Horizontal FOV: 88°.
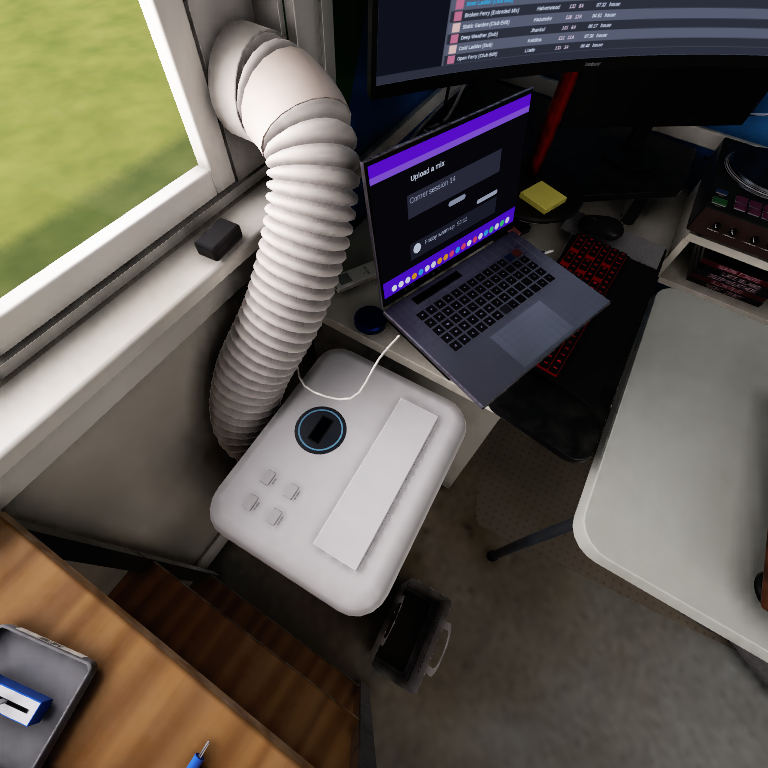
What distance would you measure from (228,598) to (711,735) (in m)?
1.420

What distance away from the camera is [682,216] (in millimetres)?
1118

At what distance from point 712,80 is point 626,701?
161.4 centimetres

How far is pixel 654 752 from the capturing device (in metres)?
1.097

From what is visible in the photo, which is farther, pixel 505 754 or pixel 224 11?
pixel 505 754

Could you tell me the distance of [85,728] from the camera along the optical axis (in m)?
0.402

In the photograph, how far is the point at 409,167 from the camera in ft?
1.851

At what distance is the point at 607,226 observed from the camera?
3.239ft

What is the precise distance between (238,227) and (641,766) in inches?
65.09

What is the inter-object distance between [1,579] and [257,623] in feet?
2.603

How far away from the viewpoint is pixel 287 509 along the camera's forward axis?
2.268 feet

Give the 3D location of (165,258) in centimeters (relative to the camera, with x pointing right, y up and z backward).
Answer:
(-34.6, 19.9, -63.0)

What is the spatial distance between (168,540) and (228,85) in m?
0.974

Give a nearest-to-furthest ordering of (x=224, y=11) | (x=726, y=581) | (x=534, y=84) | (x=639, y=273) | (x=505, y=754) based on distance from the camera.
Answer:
1. (x=224, y=11)
2. (x=726, y=581)
3. (x=639, y=273)
4. (x=505, y=754)
5. (x=534, y=84)

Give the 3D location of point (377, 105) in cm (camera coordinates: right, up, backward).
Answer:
(-1.4, 61.9, -88.4)

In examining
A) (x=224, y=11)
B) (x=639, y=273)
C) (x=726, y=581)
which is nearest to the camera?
(x=224, y=11)

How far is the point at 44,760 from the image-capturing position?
1.264 feet

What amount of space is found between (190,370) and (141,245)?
0.798 ft

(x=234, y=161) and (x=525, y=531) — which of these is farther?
(x=525, y=531)

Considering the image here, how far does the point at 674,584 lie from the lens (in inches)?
24.64

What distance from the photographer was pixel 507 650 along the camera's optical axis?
1197mm

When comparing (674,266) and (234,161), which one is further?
(674,266)

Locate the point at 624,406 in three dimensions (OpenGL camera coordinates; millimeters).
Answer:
(472, -44, -781)
